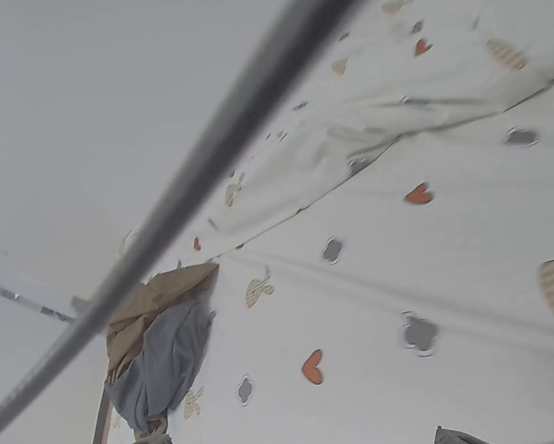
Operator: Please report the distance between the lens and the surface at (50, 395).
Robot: 204.6 centimetres
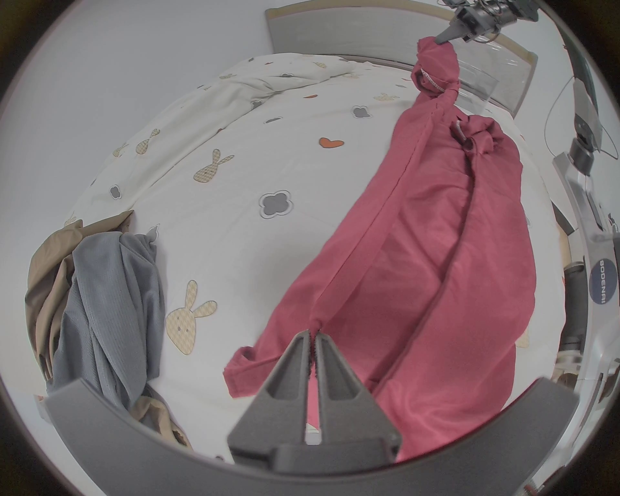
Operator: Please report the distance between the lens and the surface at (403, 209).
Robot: 16.9 centimetres
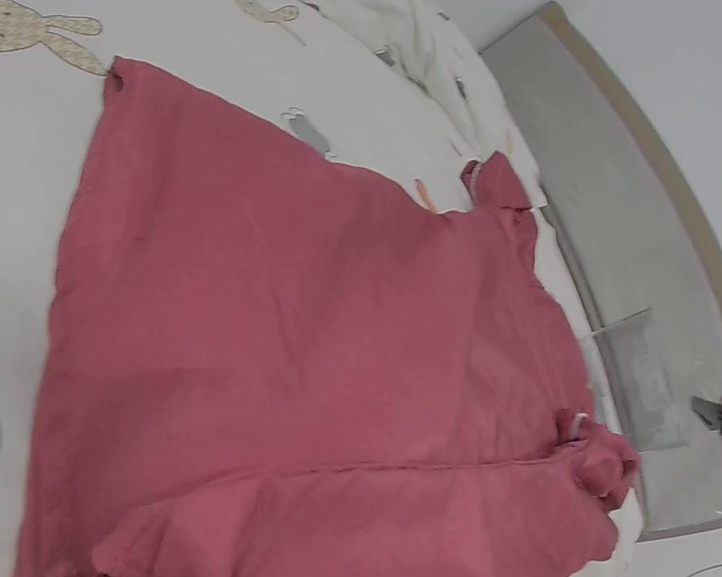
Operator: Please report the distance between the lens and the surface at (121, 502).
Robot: 7.0 centimetres
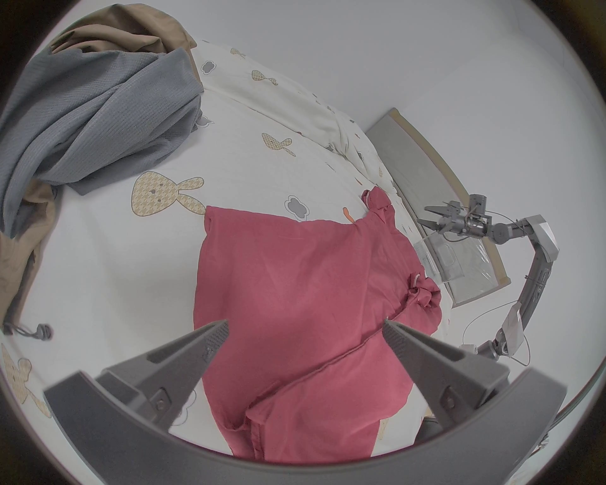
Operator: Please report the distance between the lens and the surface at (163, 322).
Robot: 9.2 centimetres
